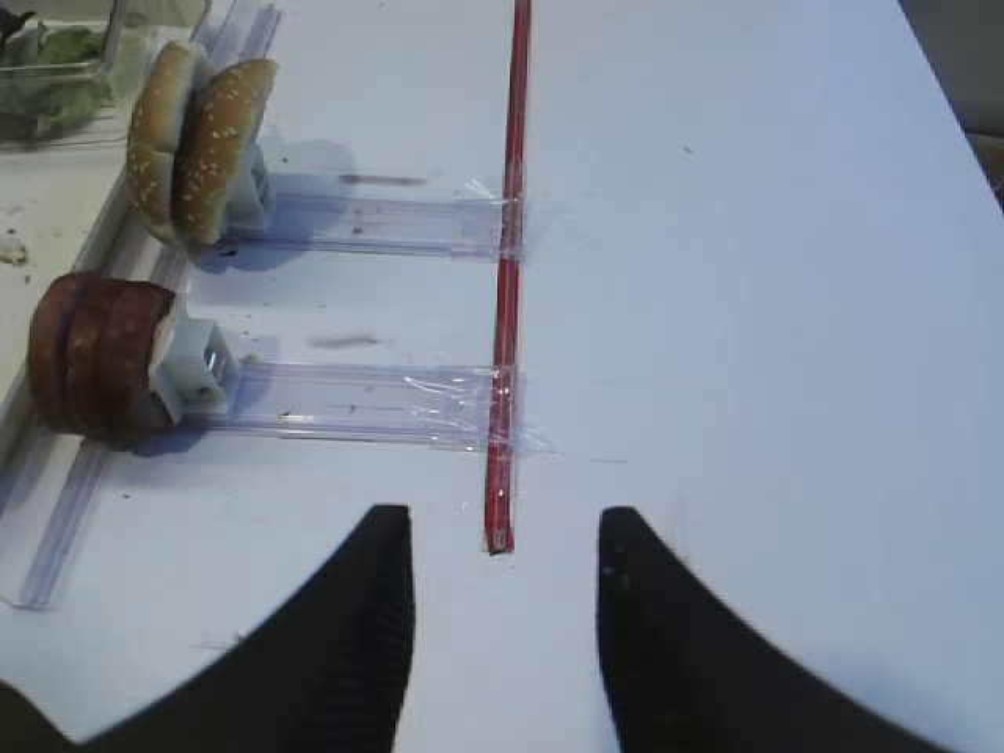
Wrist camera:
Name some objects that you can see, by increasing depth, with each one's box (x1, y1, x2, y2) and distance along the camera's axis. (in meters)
brown bun: [27, 271, 99, 433], 0.279 m
brown bun: [66, 279, 130, 439], 0.285 m
brown bun: [96, 282, 174, 442], 0.287 m
sesame seed bun: [127, 41, 212, 245], 0.313 m
sesame seed bun: [174, 60, 278, 245], 0.321 m
red strip: [485, 0, 532, 555], 0.324 m
green lettuce: [0, 22, 110, 143], 0.420 m
clear plastic container: [0, 0, 209, 151], 0.429 m

